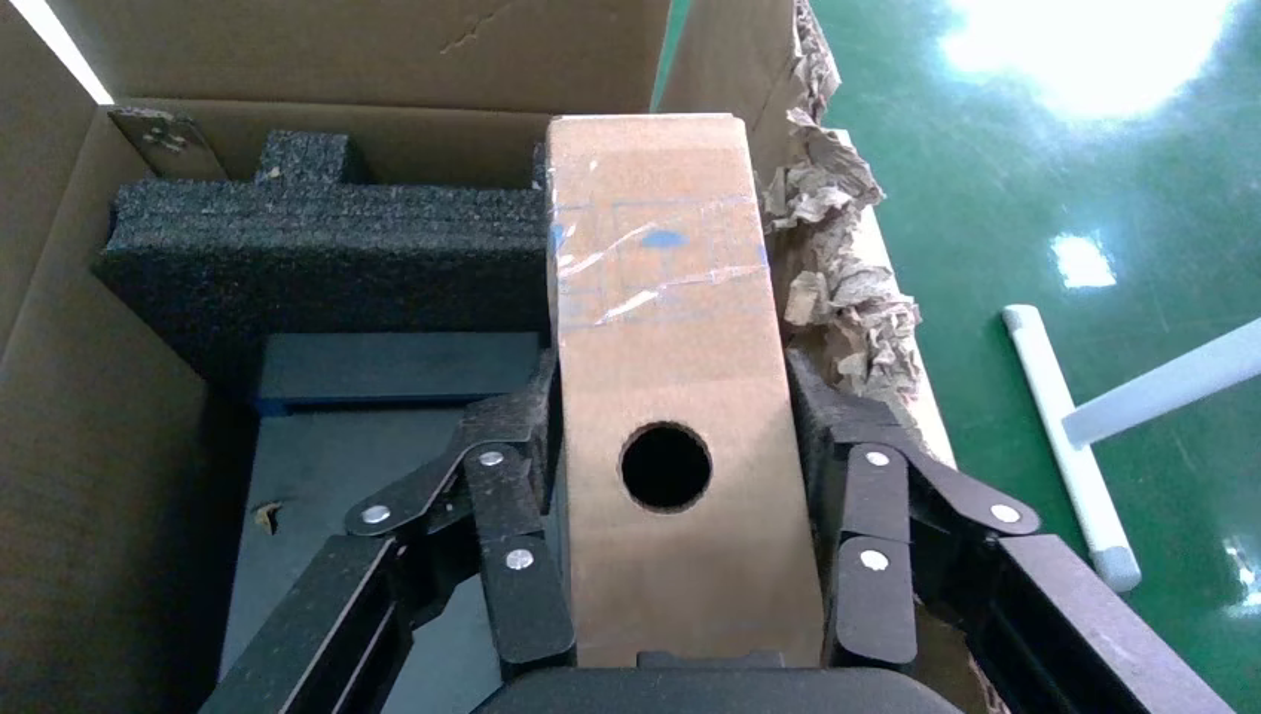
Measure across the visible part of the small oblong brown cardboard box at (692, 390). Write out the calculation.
Physical span: about 4.9 cm
Endpoints: (560, 391), (789, 390)
Apparent span = sqrt((789 - 560)^2 + (391 - 390)^2) = 229 px
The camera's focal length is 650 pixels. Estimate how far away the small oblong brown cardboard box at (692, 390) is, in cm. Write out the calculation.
Distance = focal length * physical span / apparent span = 650 * 4.9 / 229 = 13.9 cm
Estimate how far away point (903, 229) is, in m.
1.276
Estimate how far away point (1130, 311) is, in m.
1.285
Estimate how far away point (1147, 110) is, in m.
1.521
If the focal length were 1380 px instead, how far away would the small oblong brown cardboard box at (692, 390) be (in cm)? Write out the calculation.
Distance = focal length * physical span / apparent span = 1380 * 4.9 / 229 = 29.5 cm
